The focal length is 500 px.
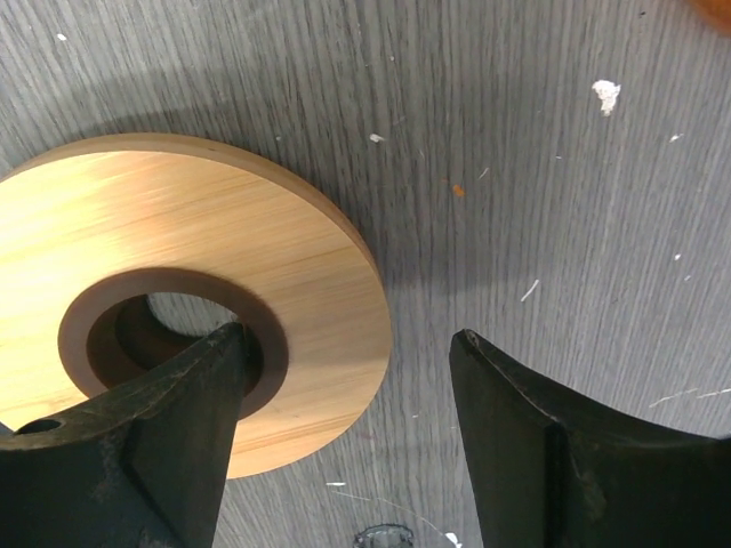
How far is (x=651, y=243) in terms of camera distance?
164 mm

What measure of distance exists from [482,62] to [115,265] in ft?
0.341

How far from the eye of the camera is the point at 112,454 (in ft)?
0.224

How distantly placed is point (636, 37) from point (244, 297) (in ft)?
0.394

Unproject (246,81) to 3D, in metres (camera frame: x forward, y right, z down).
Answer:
(0.122, -0.030, -0.048)

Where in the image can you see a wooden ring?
(153, 263)

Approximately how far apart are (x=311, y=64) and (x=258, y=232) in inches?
1.72

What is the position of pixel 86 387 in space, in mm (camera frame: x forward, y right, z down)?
(138, -80, 32)

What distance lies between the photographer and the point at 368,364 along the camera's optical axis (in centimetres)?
14.6

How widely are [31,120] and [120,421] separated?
0.290 ft

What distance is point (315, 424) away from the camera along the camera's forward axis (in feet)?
0.523

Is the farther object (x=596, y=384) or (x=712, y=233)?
(x=596, y=384)

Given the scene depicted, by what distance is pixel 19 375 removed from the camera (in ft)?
0.436

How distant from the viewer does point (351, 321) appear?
0.136 m

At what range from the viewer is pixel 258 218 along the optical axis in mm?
116

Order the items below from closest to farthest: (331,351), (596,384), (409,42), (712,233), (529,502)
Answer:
(529,502) → (409,42) → (331,351) → (712,233) → (596,384)

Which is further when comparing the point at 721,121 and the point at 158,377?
the point at 721,121

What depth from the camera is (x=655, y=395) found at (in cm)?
21.0
